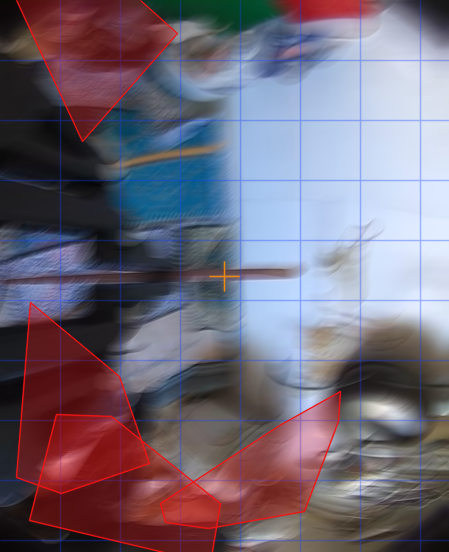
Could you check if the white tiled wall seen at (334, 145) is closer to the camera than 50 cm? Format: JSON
{"estimate": true}
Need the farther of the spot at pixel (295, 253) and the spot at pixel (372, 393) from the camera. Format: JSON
{"estimate": "spot at pixel (295, 253)"}
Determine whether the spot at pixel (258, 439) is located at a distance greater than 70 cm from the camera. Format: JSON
{"estimate": false}
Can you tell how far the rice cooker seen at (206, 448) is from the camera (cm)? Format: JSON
{"estimate_cm": 35.6}
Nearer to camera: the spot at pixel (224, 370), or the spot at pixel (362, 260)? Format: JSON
{"estimate": "spot at pixel (362, 260)"}
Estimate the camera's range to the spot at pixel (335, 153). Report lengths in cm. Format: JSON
{"estimate_cm": 25.6}
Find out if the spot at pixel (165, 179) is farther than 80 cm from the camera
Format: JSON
{"estimate": false}
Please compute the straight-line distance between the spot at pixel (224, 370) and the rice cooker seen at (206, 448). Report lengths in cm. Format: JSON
{"estimate_cm": 21.4}
